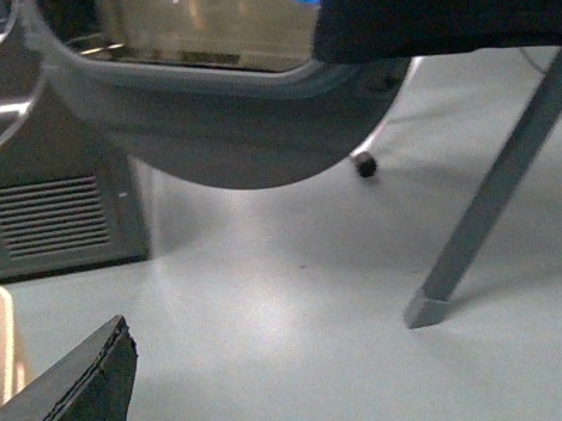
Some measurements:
Input: Who's closer to the camera, pixel 88,344 or pixel 342,83?
Output: Pixel 88,344.
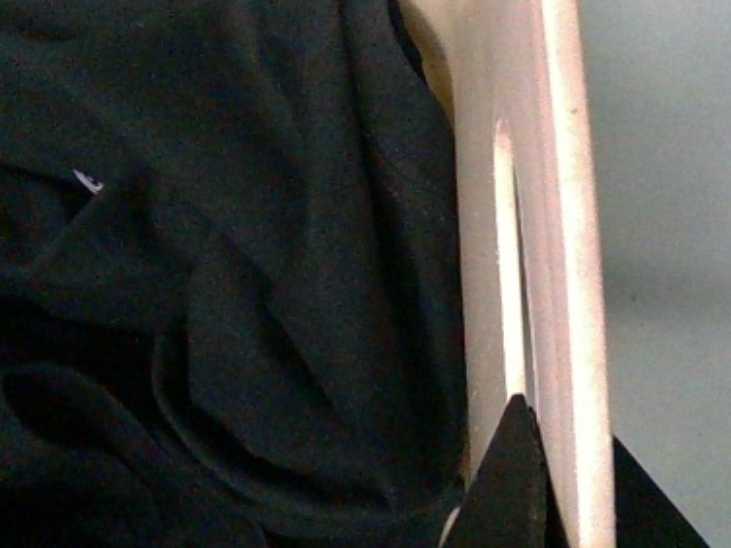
Input: Who's closer to the camera, pixel 102,341 or pixel 265,504?
Output: Pixel 265,504.
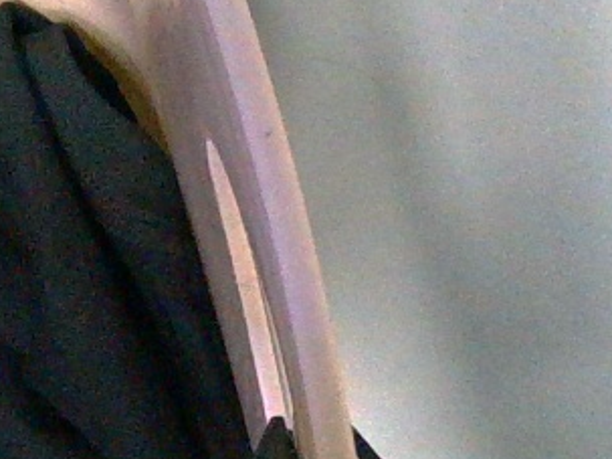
Input: Who's closer to the camera, pixel 328,429 or pixel 435,182?
Output: Pixel 328,429.
